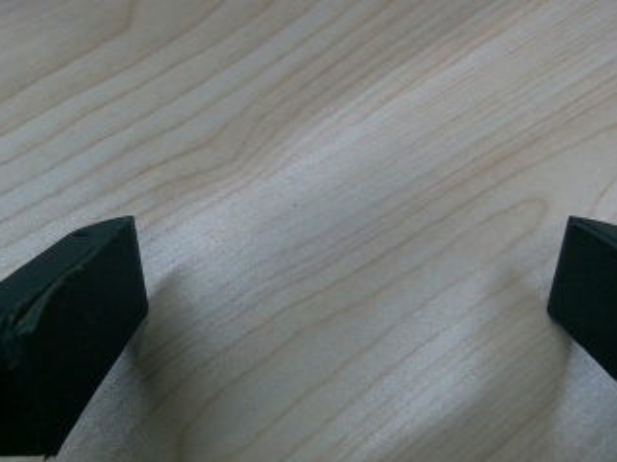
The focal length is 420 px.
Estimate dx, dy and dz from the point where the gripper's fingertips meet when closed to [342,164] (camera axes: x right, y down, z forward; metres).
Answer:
(-0.001, -0.022, 0.014)

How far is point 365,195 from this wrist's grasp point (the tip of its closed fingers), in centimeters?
1.6

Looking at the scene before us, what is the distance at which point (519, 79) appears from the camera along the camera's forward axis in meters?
0.14

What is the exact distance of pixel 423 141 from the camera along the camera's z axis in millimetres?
130

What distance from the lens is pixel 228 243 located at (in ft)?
0.37

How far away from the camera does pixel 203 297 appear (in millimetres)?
108

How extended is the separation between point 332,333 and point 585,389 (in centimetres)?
6.2

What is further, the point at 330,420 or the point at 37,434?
the point at 330,420

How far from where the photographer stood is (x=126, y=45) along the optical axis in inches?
5.76

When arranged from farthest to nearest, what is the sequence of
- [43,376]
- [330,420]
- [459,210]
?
1. [459,210]
2. [330,420]
3. [43,376]

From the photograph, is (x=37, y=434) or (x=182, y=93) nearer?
(x=37, y=434)

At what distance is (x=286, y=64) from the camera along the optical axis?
143mm

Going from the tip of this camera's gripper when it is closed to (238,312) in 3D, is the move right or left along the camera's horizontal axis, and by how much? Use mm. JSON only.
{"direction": "left", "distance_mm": 29}

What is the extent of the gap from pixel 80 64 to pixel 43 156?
3.8 centimetres

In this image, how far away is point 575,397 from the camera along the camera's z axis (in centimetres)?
9.8

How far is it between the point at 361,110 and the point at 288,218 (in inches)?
1.79

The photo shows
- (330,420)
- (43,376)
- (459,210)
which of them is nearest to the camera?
(43,376)

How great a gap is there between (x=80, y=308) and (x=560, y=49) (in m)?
0.17

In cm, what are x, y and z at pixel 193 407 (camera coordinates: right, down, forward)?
(-2.7, 4.1, 9.7)

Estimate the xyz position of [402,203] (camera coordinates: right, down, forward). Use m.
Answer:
(0.027, -0.008, 0.120)

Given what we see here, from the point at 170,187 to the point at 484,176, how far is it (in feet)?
0.30

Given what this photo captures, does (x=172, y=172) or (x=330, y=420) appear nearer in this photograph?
(x=330, y=420)

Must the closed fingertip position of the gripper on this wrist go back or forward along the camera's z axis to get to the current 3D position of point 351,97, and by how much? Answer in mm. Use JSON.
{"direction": "forward", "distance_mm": 25}

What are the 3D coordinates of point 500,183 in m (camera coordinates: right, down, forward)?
(0.057, -0.014, 0.124)

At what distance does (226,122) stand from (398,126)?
54 millimetres

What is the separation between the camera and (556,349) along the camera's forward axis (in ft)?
0.34

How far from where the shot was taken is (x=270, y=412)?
0.316ft
